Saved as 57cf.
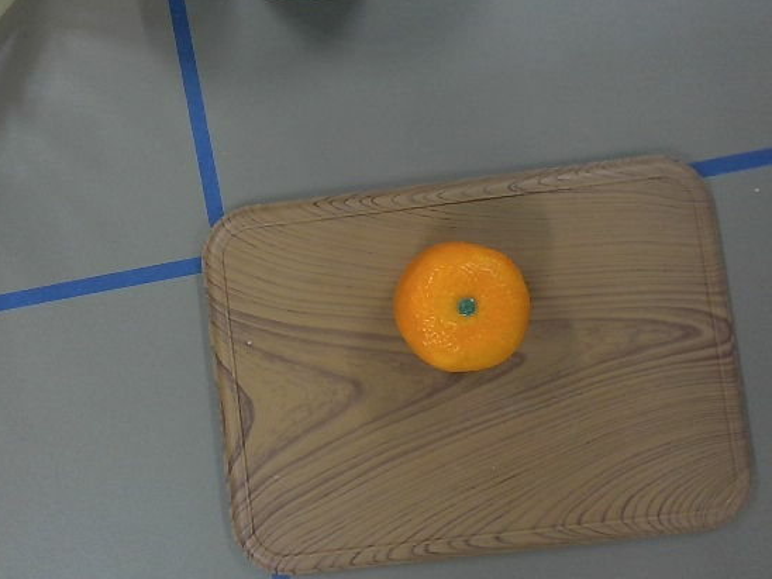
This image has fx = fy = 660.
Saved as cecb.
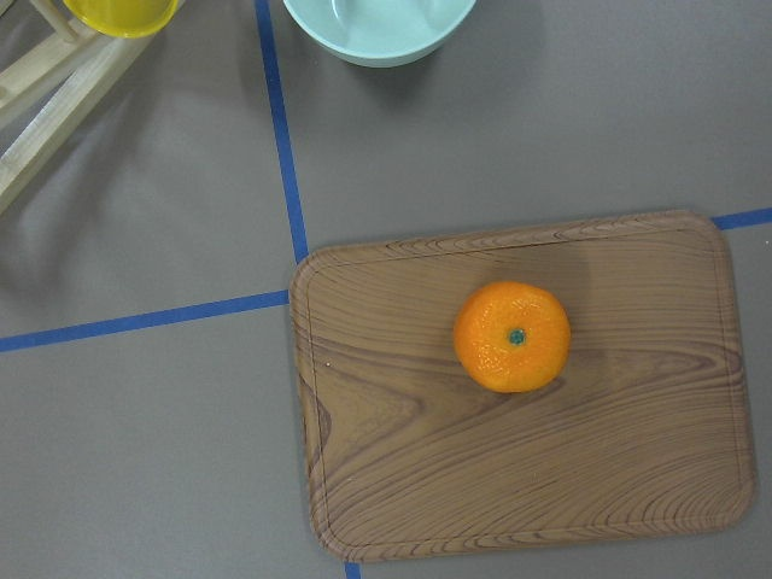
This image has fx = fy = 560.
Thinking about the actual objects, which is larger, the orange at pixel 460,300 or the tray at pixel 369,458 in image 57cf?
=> the tray
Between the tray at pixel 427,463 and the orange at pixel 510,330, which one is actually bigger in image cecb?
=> the tray
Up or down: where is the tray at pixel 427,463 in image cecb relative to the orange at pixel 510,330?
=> down
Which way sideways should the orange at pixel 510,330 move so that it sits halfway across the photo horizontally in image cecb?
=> left
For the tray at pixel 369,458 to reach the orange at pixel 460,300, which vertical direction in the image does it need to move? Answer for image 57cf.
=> up
